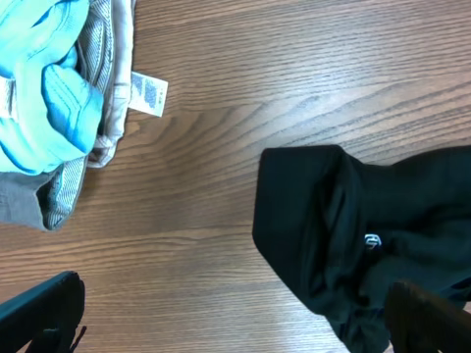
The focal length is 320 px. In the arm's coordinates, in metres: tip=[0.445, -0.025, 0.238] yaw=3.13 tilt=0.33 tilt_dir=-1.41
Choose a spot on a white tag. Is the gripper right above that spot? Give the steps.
White tag: at (149, 87)
Where the gripper would land: (249, 180)
Gap right in the picture ≈ -0.102 m
Gap up in the picture ≈ 0.093 m
Picture right, in the arm's axes = (cos(yaw), sin(yaw)) = (cos(3.13), sin(3.13)) = (-1.000, 0.012)
Picture up, in the arm's axes = (-sin(yaw), cos(yaw)) = (-0.012, -1.000)
Move = gap right × picture right + gap up × picture up = -0.102 × (-1.000, 0.012) + 0.093 × (-0.012, -1.000) = (0.101, -0.094) m
Target = tip + move = (0.445, -0.025) + (0.101, -0.094) = (0.546, -0.119) m
Distance to move = √(0.101² + (-0.094)²) = 0.138 m
Lined up (within 0.02 m)? 0.138 ≥ 0.02, so no
